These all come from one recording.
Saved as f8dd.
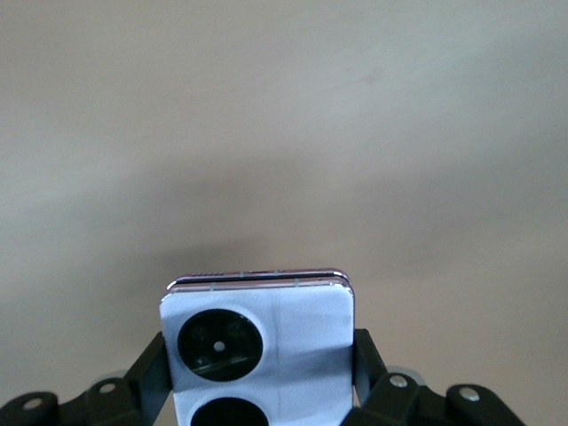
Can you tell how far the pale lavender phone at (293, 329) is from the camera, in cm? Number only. 12.8
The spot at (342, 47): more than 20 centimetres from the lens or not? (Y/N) Y.
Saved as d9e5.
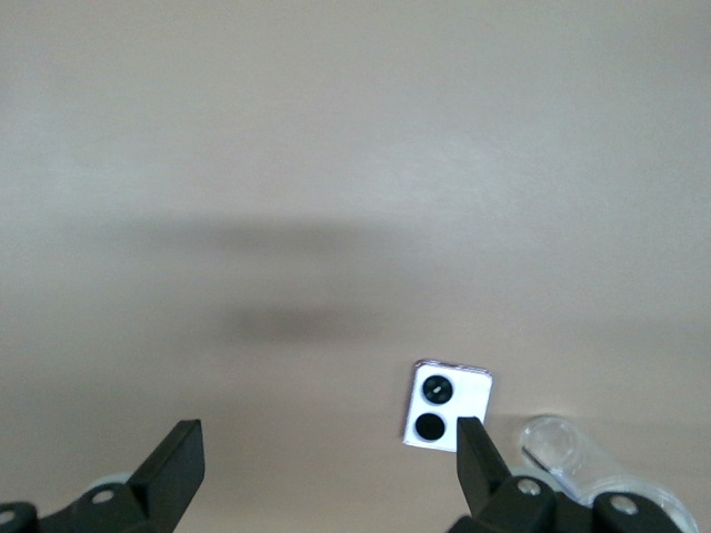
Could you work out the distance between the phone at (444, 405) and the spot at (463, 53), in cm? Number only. 33.4
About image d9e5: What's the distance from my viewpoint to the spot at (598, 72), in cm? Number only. 38.7
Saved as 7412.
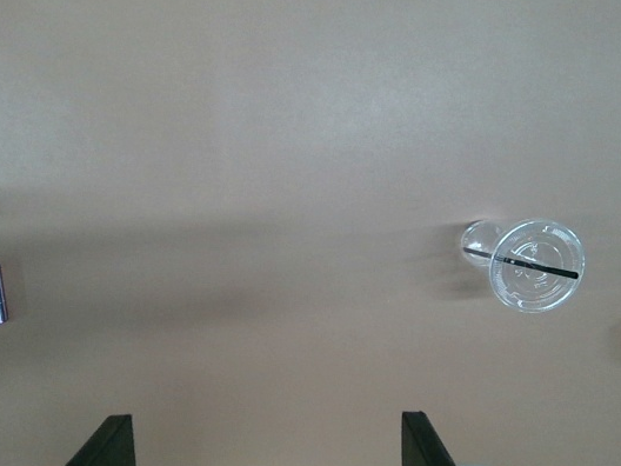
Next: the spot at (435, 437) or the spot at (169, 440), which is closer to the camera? spot at (435, 437)
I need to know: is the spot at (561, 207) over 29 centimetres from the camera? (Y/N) Y.
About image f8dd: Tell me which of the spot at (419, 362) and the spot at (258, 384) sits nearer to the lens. spot at (258, 384)
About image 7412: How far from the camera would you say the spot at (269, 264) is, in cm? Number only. 60.4
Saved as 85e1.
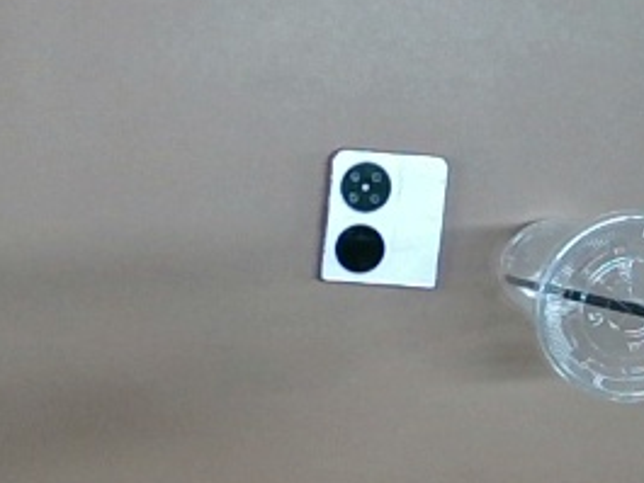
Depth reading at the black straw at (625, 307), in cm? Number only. 50.2
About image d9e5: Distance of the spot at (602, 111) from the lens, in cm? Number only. 39.1
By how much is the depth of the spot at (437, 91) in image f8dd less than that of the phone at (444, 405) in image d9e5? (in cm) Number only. 15.5
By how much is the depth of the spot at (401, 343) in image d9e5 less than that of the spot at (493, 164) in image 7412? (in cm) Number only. 16.0
